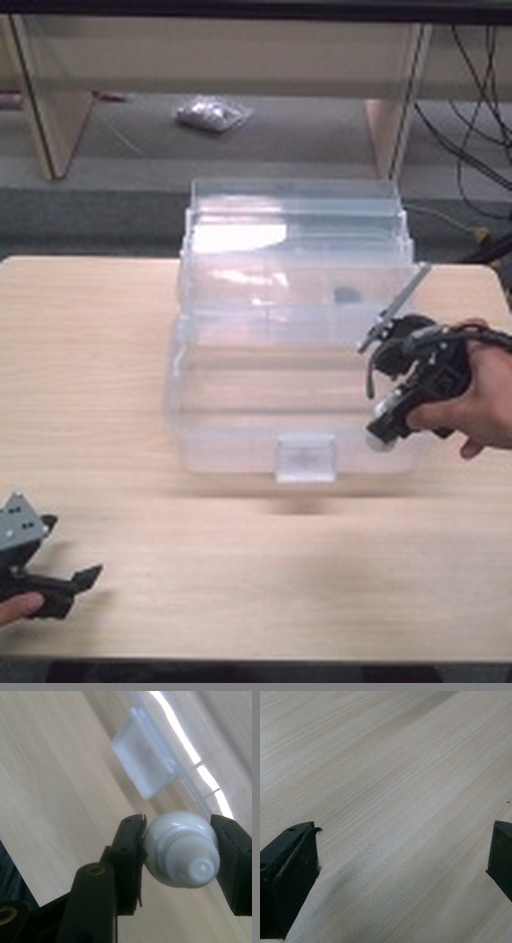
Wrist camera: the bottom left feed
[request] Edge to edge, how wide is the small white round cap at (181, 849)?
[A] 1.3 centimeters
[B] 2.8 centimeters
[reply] [B]
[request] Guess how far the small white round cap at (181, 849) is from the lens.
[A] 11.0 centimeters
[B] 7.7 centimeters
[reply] [B]
